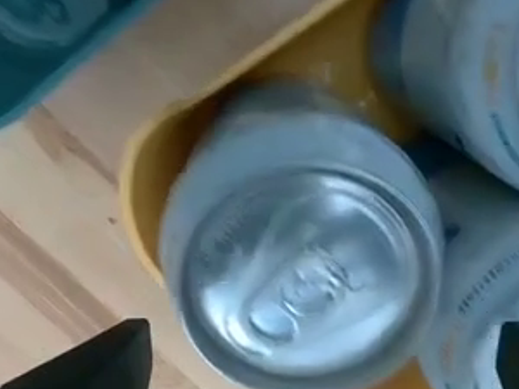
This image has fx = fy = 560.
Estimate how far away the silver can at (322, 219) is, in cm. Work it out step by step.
Real size ≈ 6.3 cm
Endpoints: (227, 376), (377, 130)
Size in the image = sqrt((377 - 227)^2 + (376 - 130)^2) = 288 px
Distance from the camera = focal length * real size / size in the image = 560 * 6.3 / 288 = 12.2 cm
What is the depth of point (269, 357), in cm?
12.4
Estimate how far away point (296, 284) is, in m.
0.117
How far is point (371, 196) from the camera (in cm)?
11.1
